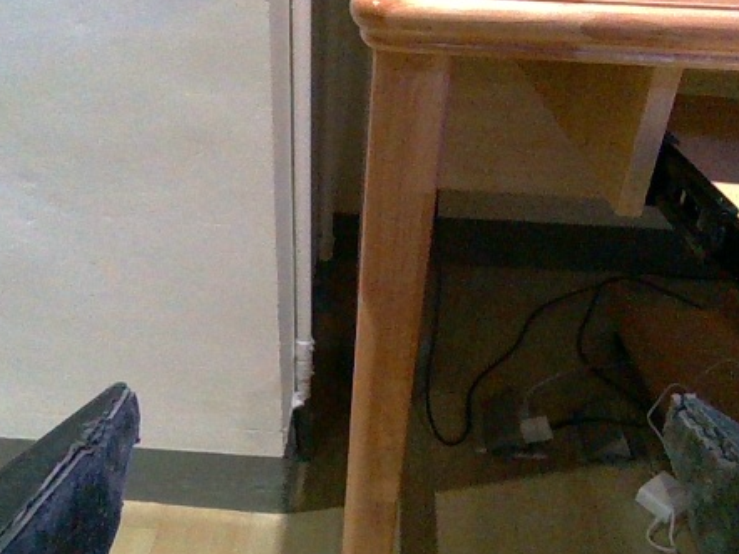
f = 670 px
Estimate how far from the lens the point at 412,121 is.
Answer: Roughly 0.330m from the viewpoint.
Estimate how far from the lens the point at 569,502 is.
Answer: Roughly 0.948m from the viewpoint.
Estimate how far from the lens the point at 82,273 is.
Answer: Roughly 0.725m from the viewpoint.
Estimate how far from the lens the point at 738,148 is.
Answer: Roughly 0.365m from the viewpoint.
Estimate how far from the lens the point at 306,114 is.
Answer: Roughly 0.704m from the viewpoint.
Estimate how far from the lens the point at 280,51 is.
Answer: Roughly 0.621m from the viewpoint.
